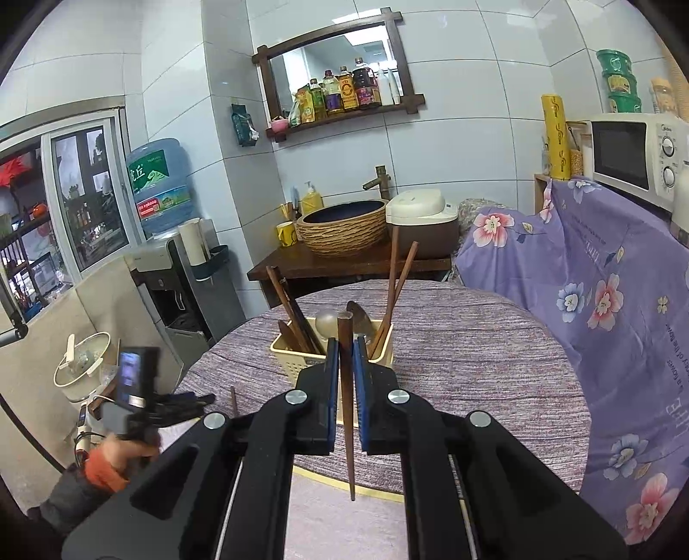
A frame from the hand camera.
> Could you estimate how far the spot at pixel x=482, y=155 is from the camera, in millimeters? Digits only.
987
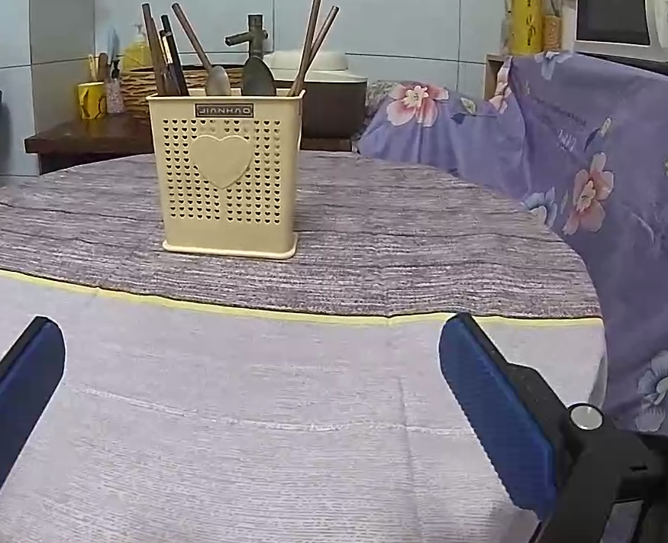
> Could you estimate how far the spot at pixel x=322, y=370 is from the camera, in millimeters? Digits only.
304
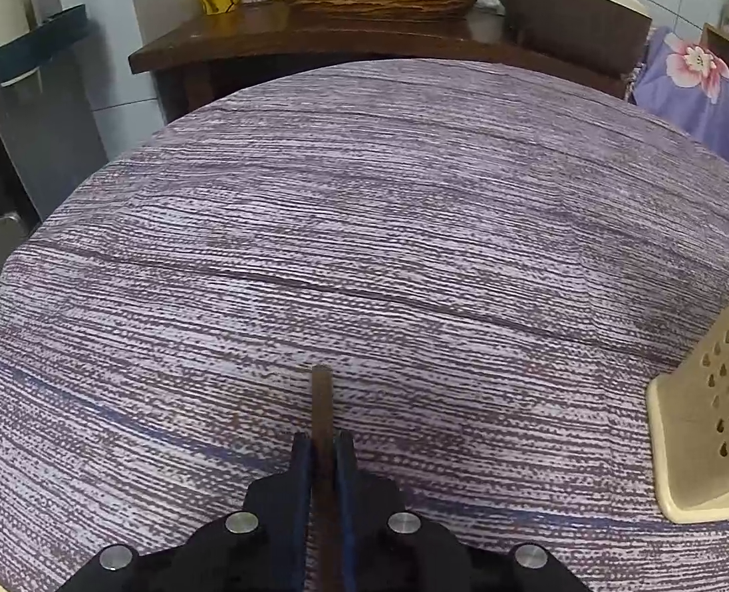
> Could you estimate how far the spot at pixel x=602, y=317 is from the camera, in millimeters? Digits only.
163
